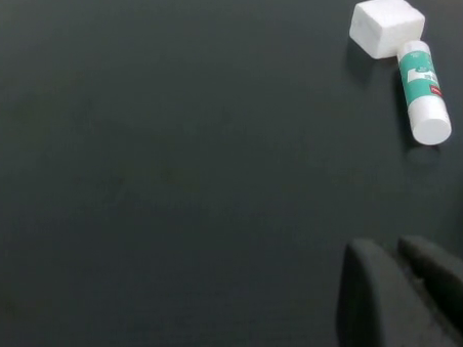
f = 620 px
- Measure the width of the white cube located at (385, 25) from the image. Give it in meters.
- 0.043m wide.
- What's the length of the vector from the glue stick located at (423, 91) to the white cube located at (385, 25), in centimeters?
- Looks like 6.4cm.
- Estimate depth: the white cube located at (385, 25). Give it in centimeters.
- I'd say 41.8cm.
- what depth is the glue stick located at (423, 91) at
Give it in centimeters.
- The camera is 37.4cm from the glue stick located at (423, 91).
